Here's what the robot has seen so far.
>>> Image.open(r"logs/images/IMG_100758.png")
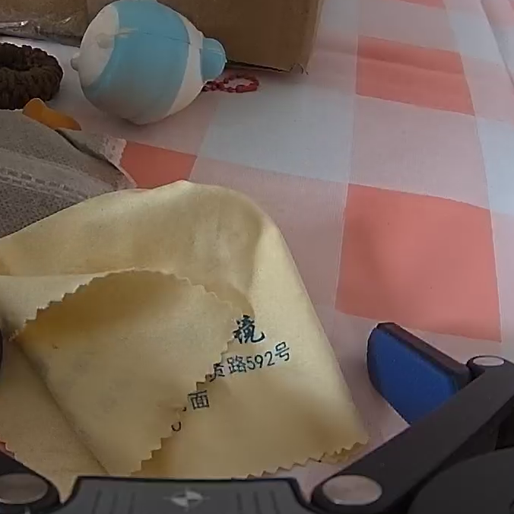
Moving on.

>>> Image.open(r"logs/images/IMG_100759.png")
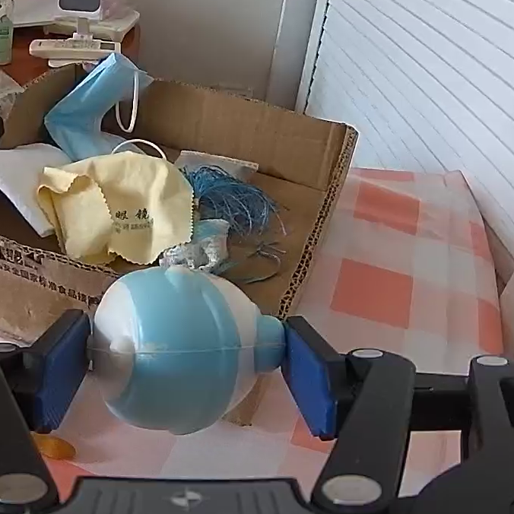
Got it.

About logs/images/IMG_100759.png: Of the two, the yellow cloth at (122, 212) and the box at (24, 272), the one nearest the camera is the box.
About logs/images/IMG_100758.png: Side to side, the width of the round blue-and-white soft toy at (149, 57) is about forty-six millimetres.
